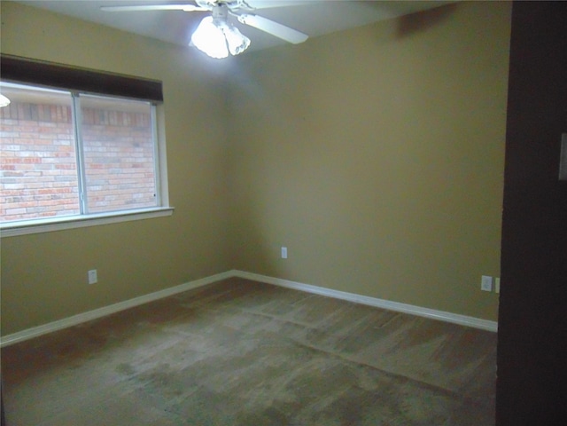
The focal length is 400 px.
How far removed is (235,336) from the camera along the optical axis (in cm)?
306

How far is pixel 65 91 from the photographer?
10.7ft

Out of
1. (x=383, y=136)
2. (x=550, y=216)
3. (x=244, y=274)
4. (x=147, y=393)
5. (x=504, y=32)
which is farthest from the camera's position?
(x=244, y=274)

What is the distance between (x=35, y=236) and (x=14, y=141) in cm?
72

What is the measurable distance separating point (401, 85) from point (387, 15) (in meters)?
0.55

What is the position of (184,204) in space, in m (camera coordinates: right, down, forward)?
(-1.01, -0.09, 4.12)

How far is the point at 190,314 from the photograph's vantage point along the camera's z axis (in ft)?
11.5

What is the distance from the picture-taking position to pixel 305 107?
3.88m

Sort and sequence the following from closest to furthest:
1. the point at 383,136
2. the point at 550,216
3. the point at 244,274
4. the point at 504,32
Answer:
the point at 550,216 < the point at 504,32 < the point at 383,136 < the point at 244,274

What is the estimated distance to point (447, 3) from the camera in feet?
9.82

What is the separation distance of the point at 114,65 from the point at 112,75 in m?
0.09

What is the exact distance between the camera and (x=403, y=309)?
3.50 m

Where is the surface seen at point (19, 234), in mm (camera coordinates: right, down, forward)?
(-1947, 160, 2971)

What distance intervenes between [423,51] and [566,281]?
2663 millimetres

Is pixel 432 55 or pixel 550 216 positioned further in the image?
pixel 432 55

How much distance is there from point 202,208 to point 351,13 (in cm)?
236

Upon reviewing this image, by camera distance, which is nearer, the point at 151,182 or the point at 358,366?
the point at 358,366

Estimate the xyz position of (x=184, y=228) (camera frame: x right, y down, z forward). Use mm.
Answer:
(-1020, 160, 4152)

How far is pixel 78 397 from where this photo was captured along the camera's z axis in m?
2.28

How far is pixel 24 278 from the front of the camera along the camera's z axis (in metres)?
3.02

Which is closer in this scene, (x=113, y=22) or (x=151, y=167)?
(x=113, y=22)

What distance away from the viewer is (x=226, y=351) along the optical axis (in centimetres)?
283

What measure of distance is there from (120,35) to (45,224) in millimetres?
1703
